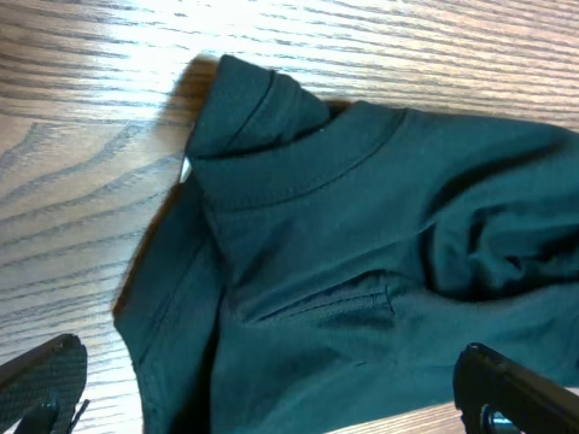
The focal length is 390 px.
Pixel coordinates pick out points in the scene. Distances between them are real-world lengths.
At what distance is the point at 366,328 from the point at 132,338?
124 mm

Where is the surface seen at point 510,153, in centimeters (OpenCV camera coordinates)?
(12.1, -3.5, 21.9)

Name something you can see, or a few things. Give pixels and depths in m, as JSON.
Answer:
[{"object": "shirt", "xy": [392, 241], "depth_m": 0.208}]

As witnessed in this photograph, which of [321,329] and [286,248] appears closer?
[286,248]

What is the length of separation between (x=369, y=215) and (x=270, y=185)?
0.055 metres

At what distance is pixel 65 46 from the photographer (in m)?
0.128

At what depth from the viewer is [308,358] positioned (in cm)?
21.8

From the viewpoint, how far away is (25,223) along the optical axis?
0.473ft

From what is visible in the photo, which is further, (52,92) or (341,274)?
(341,274)

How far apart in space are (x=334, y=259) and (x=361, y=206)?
0.095 feet

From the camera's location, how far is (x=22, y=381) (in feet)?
0.228

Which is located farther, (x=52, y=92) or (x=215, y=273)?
(x=215, y=273)

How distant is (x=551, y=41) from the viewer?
21.2 centimetres

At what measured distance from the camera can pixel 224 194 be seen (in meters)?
0.166

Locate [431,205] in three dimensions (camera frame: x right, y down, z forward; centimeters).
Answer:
(7.4, -0.6, 21.0)

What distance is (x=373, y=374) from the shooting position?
244 millimetres

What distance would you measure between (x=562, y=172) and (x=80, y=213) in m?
0.254

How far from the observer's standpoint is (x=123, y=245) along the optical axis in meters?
0.163
